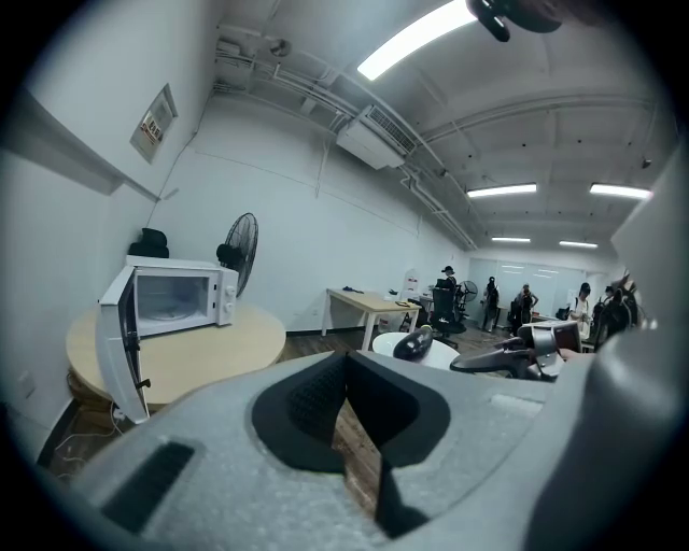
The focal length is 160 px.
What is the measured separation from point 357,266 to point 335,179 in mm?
1450

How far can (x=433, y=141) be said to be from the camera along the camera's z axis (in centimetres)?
204.0

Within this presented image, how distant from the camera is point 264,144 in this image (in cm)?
163.8

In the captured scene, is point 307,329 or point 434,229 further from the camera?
point 434,229

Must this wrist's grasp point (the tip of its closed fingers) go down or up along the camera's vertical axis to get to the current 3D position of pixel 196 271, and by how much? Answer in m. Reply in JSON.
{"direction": "up", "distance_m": 0.054}

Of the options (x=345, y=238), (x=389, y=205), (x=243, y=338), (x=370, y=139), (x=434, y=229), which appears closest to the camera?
(x=243, y=338)

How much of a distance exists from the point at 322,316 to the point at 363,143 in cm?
263.4

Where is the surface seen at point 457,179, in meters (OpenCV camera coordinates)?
(2.611, -2.168, 3.052)

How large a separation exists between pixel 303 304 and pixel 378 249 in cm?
167.6

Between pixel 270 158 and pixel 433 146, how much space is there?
2849mm

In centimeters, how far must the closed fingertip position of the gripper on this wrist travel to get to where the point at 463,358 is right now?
20.1

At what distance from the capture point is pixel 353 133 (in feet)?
5.827

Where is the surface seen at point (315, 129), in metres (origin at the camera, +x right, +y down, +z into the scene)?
(-0.435, -2.148, 1.973)

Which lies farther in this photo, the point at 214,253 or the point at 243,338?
the point at 214,253

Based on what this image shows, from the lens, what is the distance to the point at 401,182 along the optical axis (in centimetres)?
262.6

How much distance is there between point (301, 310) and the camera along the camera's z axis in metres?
2.258

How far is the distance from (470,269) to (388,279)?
4.688 metres

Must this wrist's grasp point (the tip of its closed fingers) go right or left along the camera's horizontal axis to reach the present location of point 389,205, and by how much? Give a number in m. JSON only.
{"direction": "right", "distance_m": 0.864}

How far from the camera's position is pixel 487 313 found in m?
4.432

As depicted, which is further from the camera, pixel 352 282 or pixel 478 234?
pixel 478 234

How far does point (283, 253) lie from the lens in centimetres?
201.2

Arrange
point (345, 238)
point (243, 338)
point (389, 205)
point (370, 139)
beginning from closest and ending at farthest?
point (243, 338), point (370, 139), point (345, 238), point (389, 205)

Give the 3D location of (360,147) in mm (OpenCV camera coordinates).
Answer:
(222, -1815, 2038)

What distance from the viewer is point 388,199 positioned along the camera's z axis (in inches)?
117.55

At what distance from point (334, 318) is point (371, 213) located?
1.921 m

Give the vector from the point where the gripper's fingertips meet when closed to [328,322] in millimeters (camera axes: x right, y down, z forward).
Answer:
(-264, 756, 2425)

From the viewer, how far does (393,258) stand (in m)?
3.264
